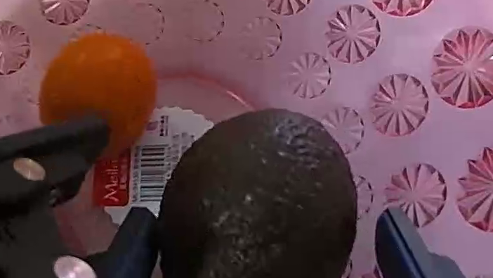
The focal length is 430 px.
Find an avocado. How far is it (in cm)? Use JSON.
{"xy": [258, 210], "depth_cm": 9.8}
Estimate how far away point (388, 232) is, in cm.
10.2
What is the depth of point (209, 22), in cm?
18.1
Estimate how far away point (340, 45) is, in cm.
16.7
